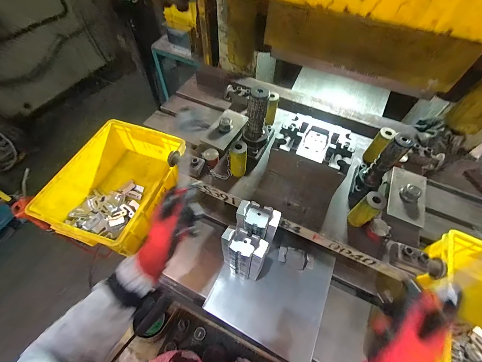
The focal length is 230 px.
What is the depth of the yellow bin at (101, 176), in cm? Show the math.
Opposite edges: (142, 126), (75, 240)
Real span ≈ 37.5 cm
Span in pixels = √((142 − 75)² + (240 − 126)²) = 132 px
Depth = focal length × real span / span in pixels = 230 × 37.5 / 132 = 65.3 cm
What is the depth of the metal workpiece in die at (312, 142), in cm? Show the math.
Opposite edges: (319, 126), (308, 159)
Real span ≈ 8.1 cm
Span in pixels = √((319 − 308)² + (159 − 126)²) = 35 px
Depth = focal length × real span / span in pixels = 230 × 8.1 / 35 = 53.2 cm
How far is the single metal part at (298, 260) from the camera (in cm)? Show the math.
Opposite edges: (278, 251), (313, 266)
Real span ≈ 10.0 cm
Span in pixels = √((313 − 278)² + (266 − 251)²) = 38 px
Depth = focal length × real span / span in pixels = 230 × 10.0 / 38 = 60.5 cm
